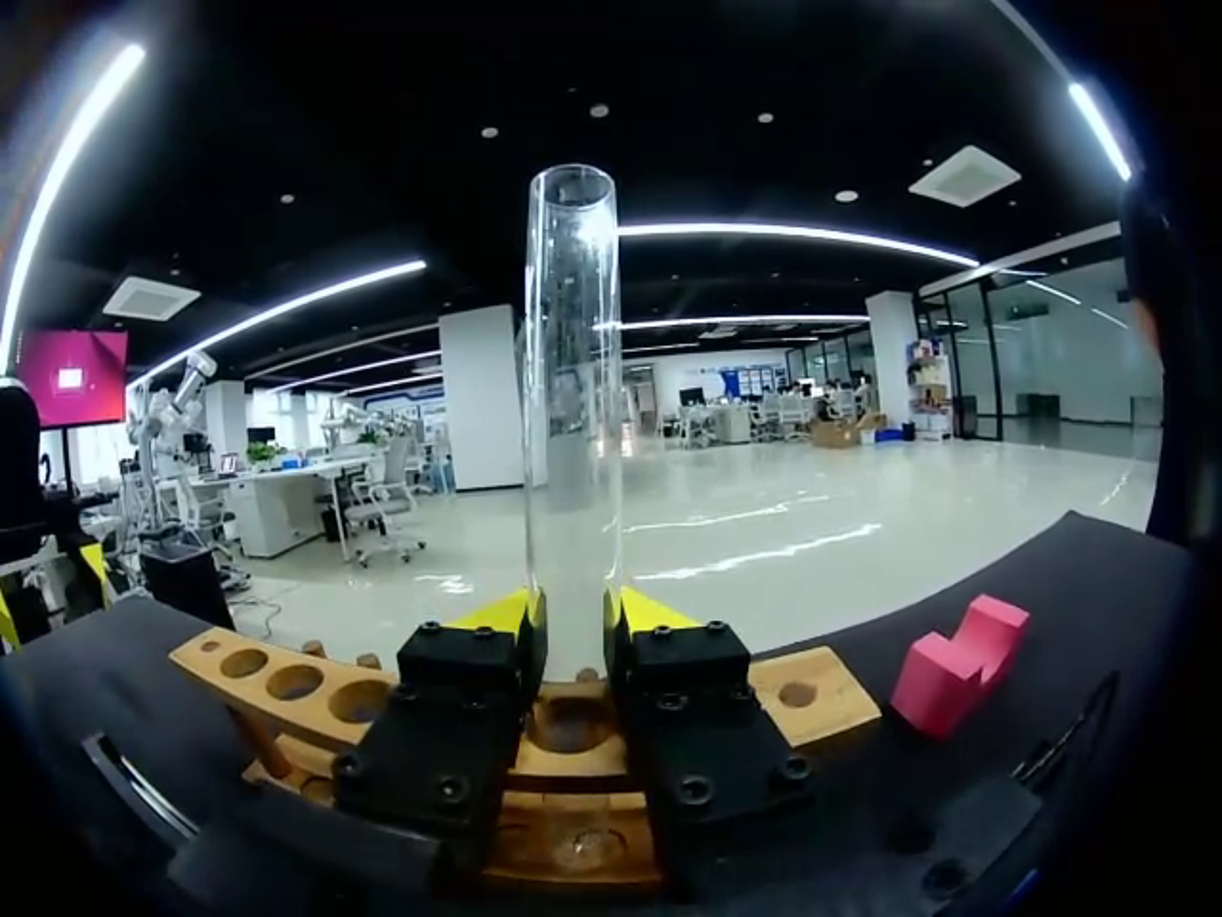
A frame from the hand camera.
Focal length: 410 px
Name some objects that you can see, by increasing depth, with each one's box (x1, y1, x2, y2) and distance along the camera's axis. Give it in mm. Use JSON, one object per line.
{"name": "white desk", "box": [158, 457, 370, 560], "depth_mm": 2738}
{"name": "white office chair", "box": [344, 436, 426, 567], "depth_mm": 2792}
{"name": "green potted plant", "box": [246, 443, 284, 472], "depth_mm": 3081}
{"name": "cardboard box", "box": [810, 420, 859, 449], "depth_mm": 5181}
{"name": "white office chair", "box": [829, 388, 855, 420], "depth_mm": 5461}
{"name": "white office chair", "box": [777, 395, 810, 441], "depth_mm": 5629}
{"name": "white office chair", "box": [752, 394, 781, 441], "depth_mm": 5698}
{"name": "white desk", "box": [710, 403, 750, 443], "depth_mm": 5769}
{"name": "white office chair", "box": [680, 405, 714, 449], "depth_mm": 5822}

